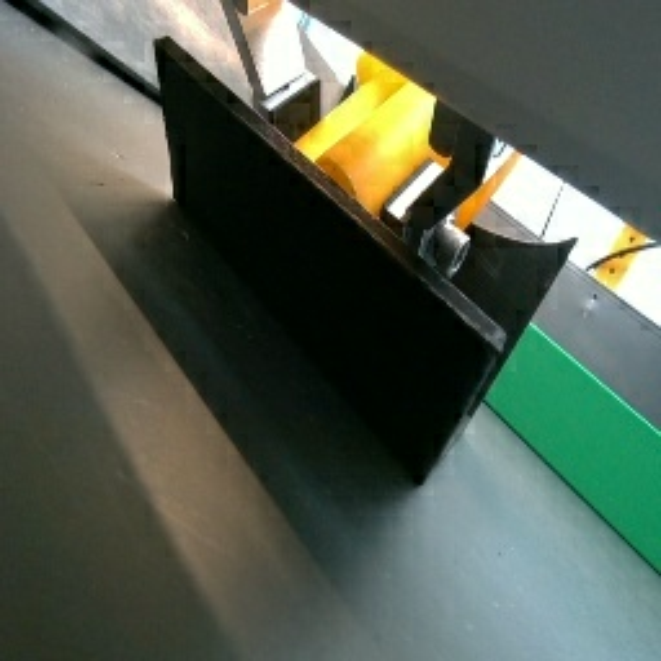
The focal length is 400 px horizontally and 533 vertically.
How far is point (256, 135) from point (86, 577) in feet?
0.28

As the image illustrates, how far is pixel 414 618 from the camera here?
0.07 meters

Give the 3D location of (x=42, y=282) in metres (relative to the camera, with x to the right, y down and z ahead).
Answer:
(-0.049, -0.006, 0.070)

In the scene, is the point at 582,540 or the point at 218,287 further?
the point at 582,540

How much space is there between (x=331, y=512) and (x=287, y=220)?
58 millimetres

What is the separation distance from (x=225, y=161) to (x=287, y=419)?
6.2 centimetres

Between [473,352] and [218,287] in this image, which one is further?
[218,287]

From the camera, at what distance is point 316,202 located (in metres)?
0.10

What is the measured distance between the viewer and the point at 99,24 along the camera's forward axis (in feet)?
0.87

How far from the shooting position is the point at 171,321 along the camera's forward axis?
0.292 ft

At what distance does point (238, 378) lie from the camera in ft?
0.29

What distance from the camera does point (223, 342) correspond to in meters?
0.10

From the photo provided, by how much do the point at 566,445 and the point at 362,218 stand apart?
0.746 ft

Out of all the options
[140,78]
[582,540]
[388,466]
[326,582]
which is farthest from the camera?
[140,78]

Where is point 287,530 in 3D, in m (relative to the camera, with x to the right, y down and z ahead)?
(-0.006, 0.024, 0.065)

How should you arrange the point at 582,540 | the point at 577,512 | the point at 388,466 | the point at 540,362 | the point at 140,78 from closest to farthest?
the point at 388,466 < the point at 582,540 < the point at 577,512 < the point at 540,362 < the point at 140,78

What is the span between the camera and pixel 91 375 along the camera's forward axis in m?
0.06

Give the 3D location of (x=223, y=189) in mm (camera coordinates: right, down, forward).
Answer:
(-31, -32, 123)

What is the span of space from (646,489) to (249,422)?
0.26m

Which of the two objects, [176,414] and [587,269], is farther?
[587,269]

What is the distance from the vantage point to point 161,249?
114 millimetres

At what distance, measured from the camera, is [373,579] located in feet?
0.23
